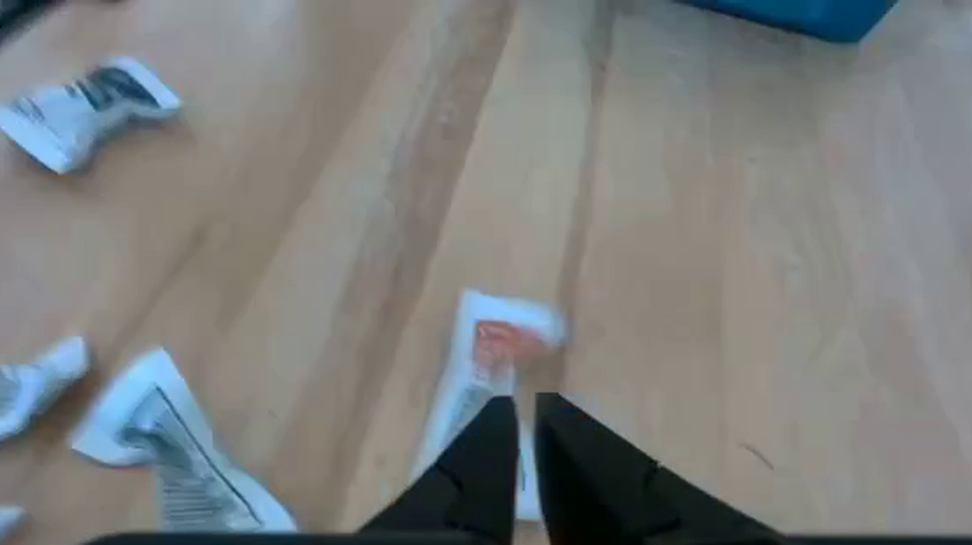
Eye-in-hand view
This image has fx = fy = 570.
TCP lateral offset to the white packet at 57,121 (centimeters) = left 14
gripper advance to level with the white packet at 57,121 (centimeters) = 10
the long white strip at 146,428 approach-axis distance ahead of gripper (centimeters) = 2
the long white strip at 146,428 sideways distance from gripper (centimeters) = left 9
